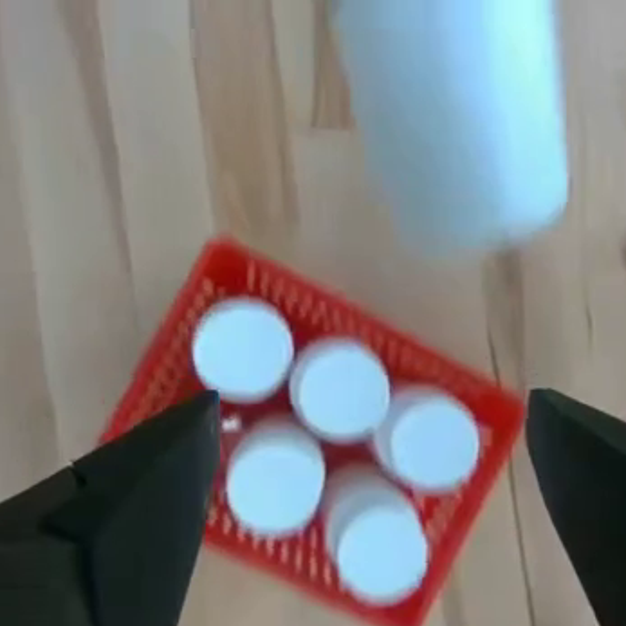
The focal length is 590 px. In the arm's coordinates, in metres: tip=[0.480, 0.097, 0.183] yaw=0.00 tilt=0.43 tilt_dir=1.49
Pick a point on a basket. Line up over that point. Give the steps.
Basket: pixel (233, 273)
Spot straight below the gripper: (349, 390)
Offset right in the picture ≈ -0.046 m
Offset up in the picture ≈ 0.048 m
Picture right, in the arm's axes = (cos(yaw), sin(yaw)) = (cos(0.00), sin(0.00)) = (1.000, 0.000)
Picture up, in the arm's axes = (-sin(yaw), cos(yaw)) = (0.000, 1.000)
Move = offset right * picture right + offset up * picture up = -0.046 * (1.000, 0.000) + 0.048 * (0.000, 1.000) = (-0.046, 0.048) m
Goal = tip + move = (0.480, 0.097) + (-0.046, 0.048) = (0.434, 0.145) m
Length of the move = sqrt((-0.046)^2 + 0.048^2) = 0.066 m
Lined up before moving (within 0.02 m)? 0.066 >= 0.02, so no
